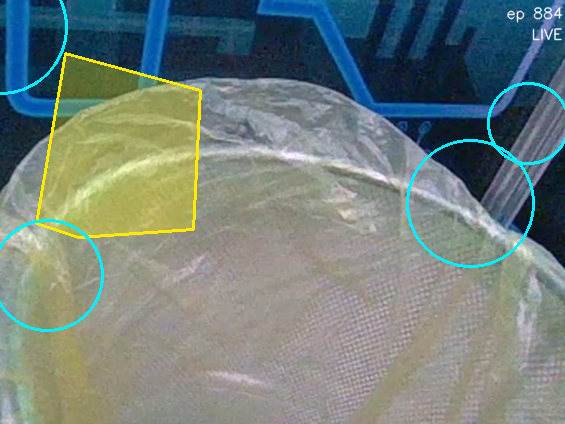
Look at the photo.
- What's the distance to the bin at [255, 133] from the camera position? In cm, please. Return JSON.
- {"value_cm": 32.4}
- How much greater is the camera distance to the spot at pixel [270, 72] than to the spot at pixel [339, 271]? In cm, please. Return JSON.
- {"value_cm": 28.1}
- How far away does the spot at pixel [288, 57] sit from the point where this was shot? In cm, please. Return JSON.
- {"value_cm": 64.9}
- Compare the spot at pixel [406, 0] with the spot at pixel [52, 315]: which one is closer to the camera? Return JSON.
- {"value": "spot at pixel [52, 315]"}
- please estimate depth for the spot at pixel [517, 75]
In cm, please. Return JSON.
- {"value_cm": 82.2}
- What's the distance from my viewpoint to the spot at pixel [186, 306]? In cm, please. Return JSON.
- {"value_cm": 35.8}
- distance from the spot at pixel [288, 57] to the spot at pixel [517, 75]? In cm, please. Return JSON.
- {"value_cm": 32.9}
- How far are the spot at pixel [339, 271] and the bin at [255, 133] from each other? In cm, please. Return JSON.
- {"value_cm": 9.7}
